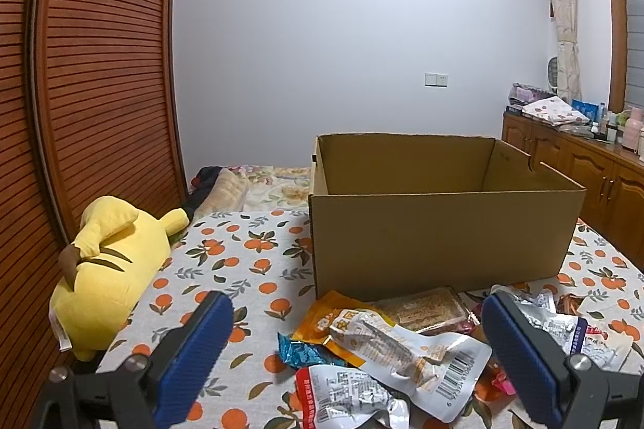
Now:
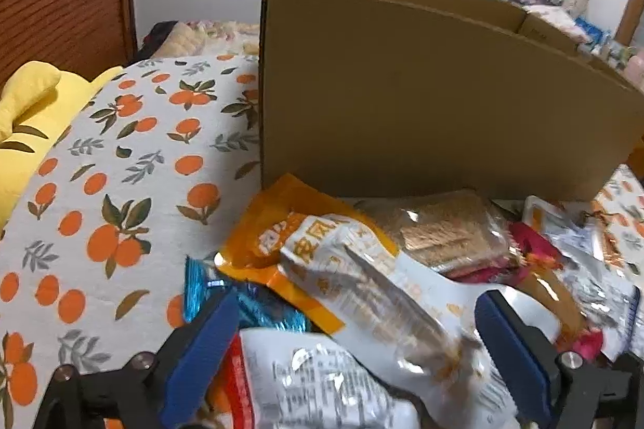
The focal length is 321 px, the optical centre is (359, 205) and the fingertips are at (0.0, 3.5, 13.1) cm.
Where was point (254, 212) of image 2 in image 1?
[313, 311]
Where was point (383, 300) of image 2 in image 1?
[384, 345]
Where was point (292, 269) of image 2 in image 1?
[336, 336]
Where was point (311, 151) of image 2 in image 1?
[344, 276]
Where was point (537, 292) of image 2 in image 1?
[482, 337]
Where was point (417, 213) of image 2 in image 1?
[409, 304]
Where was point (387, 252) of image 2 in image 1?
[387, 324]
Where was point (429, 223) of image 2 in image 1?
[415, 309]
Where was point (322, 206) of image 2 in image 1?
[352, 305]
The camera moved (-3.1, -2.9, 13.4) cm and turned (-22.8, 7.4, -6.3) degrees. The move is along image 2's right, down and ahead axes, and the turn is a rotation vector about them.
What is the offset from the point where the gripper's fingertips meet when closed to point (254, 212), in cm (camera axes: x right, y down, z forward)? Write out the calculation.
Same point in image 1: (313, 311)
Lens distortion: too large to triangulate
Estimated depth ≈ 16.4 cm
Right of the camera = (x - centre x) × depth / focal length = (254 - 359) × 16.4 / 321 = -5.4 cm
Down from the camera = (y - centre y) × depth / focal length = (212 - 205) × 16.4 / 321 = 0.4 cm
Offset = (right, down, depth) - fingertips = (-5.4, 0.4, 16.4) - (0.0, 3.5, 13.1) = (-5.4, -3.1, 3.3) cm
If I closed now, would that point be between the fingertips? no
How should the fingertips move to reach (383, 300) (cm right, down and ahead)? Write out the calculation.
Same point in image 1: (384, 345)
Lens distortion: too large to triangulate
Estimated depth ≈ 13.1 cm
Right of the camera = (x - centre x) × depth / focal length = (383 - 359) × 13.1 / 321 = 1.0 cm
Down from the camera = (y - centre y) × depth / focal length = (300 - 205) × 13.1 / 321 = 3.9 cm
Offset = (right, down, depth) - fingertips = (1.0, 3.9, 13.1) - (0.0, 3.5, 13.1) = (1.0, 0.4, 0.0) cm
If I closed now, would that point be between the fingertips? yes
